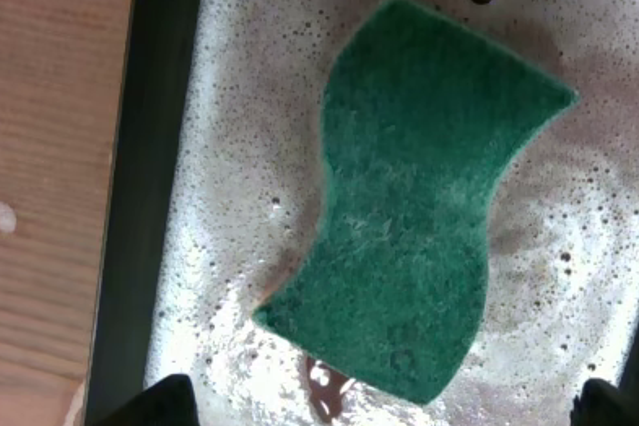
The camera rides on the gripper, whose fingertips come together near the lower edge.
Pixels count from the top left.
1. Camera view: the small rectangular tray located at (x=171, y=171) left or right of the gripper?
left
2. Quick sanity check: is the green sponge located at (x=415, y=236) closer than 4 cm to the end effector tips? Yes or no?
No.
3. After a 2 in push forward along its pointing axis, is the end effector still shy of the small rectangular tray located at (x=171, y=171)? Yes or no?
Yes.
